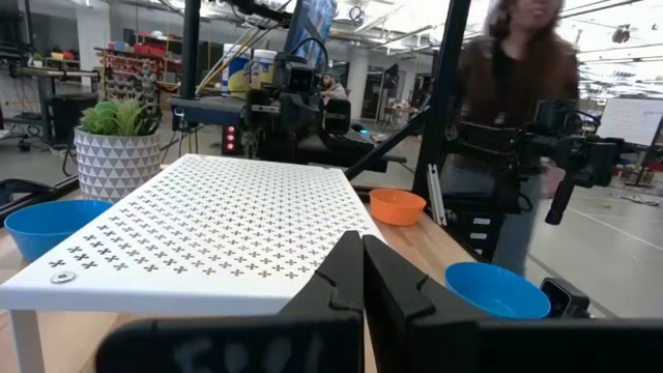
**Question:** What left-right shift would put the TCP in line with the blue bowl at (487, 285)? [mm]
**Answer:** To line the gripper up with the blue bowl at (487, 285), it needs to move 197 mm right.

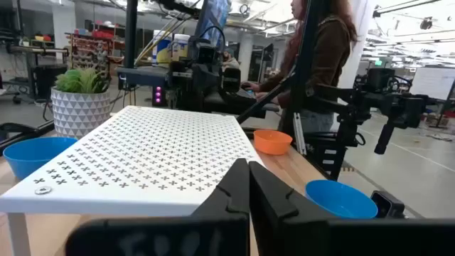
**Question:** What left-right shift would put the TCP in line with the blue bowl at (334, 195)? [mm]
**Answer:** To line the gripper up with the blue bowl at (334, 195), it needs to move 197 mm right.

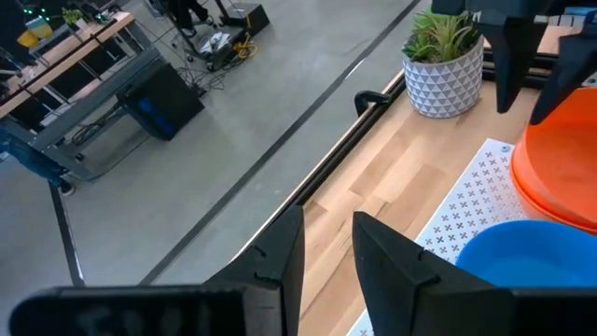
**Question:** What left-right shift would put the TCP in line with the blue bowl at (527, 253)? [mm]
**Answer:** To line the gripper up with the blue bowl at (527, 253), it needs to move 178 mm right.

